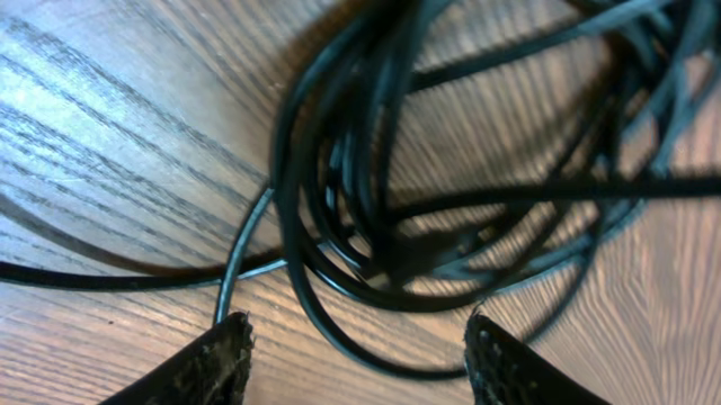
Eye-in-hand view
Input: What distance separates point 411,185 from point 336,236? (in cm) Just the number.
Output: 3.1
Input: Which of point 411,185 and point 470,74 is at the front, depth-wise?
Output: point 470,74
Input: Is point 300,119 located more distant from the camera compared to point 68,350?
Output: nope
